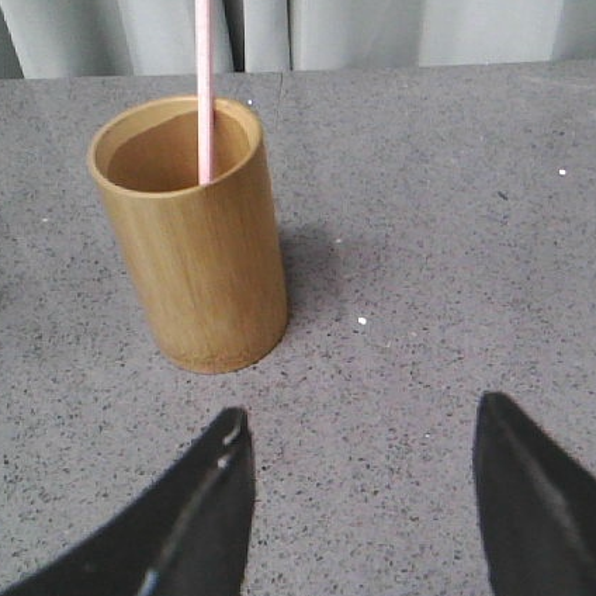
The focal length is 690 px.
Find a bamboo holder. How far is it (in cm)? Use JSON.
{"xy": [198, 245], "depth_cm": 31.2}
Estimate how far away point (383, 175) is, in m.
0.515
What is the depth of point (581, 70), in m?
0.617
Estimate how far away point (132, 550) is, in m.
0.072
